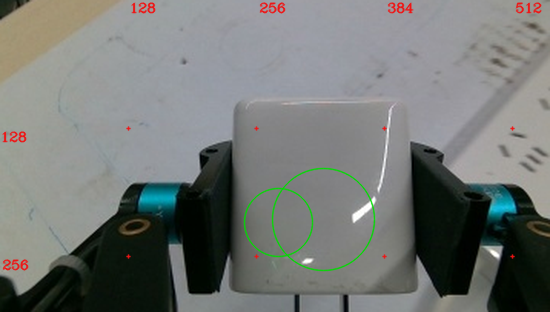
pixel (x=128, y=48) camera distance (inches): 11.0
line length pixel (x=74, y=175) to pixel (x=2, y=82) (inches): 4.6
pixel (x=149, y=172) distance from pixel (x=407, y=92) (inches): 7.5
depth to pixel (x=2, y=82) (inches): 10.8
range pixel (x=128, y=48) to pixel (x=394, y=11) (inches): 8.7
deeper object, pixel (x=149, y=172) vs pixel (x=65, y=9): pixel (x=65, y=9)
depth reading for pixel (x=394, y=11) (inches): 10.8
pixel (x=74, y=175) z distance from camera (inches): 9.2
